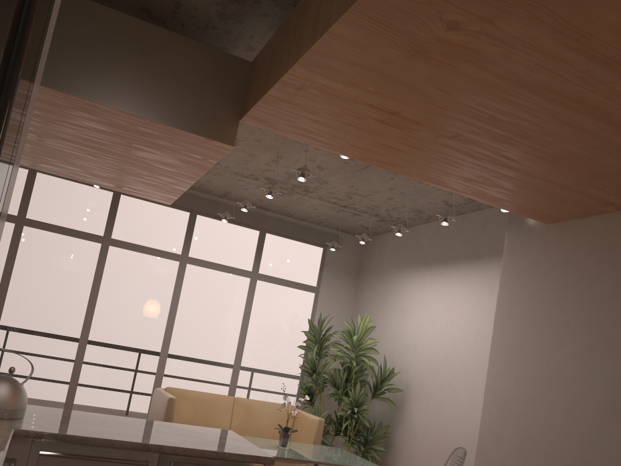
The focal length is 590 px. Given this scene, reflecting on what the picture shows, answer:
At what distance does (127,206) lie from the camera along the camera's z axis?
772 cm

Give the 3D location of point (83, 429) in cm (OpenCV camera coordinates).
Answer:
(-106, 91, 266)

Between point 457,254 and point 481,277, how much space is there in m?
0.56

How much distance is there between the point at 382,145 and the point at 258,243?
15.9 ft

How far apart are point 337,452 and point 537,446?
2126 millimetres

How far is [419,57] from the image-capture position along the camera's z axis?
106 inches

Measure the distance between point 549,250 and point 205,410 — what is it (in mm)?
4061

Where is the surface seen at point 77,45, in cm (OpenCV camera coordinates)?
(-132, -106, 343)

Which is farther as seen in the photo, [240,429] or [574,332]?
[240,429]

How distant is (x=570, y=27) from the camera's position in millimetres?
2297

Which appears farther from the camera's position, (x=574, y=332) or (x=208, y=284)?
(x=208, y=284)

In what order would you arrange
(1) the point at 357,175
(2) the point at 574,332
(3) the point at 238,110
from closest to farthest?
(3) the point at 238,110 < (2) the point at 574,332 < (1) the point at 357,175

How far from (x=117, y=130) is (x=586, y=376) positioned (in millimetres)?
3529

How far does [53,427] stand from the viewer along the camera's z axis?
258 centimetres

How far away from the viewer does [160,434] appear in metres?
2.90

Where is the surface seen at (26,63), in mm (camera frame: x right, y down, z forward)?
(-165, -99, 351)

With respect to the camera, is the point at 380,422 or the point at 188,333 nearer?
the point at 380,422

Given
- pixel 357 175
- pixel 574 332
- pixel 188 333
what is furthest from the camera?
pixel 188 333

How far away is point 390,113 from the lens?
3286 mm

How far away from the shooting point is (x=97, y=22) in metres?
3.49

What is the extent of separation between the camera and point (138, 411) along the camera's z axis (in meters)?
7.43

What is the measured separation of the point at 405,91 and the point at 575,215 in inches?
82.4

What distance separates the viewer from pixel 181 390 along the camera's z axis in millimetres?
6505
